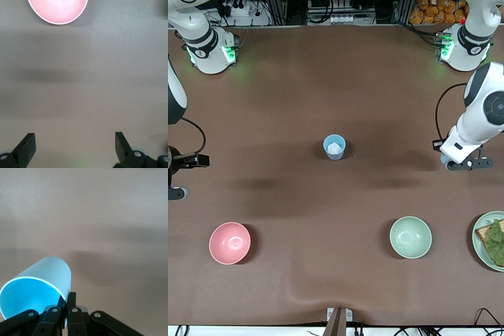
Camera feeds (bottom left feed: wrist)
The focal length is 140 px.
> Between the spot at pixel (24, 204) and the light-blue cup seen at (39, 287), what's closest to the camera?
The light-blue cup seen at (39, 287).
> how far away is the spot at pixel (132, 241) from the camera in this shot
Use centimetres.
30.3 centimetres.
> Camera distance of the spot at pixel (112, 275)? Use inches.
12.8 inches.
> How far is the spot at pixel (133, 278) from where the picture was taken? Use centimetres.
32.9 centimetres.
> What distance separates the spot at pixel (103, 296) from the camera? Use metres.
0.340 metres.
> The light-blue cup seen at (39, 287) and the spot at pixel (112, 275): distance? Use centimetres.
18.1 centimetres.
